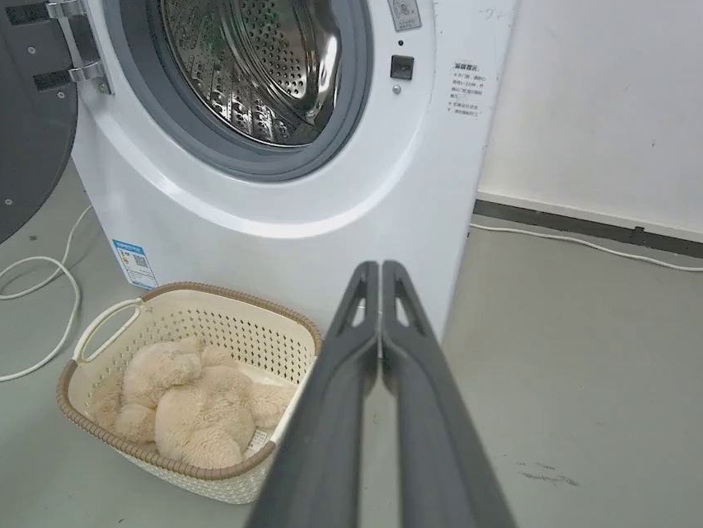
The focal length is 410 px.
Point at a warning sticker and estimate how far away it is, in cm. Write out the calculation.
Pixel: (469, 81)
Edge pixels: (464, 115), (470, 63)
Apparent size = sqrt((470 - 464)^2 + (115 - 63)^2) = 52 px
True size: about 4.6 cm
Distance = focal length * true size / apparent size = 410 * 4.6 / 52 = 36.3 cm
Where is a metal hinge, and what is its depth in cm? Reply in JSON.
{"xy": [66, 11], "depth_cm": 47.1}
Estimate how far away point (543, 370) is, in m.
0.71
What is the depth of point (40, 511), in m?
0.50
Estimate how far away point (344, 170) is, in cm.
49.9
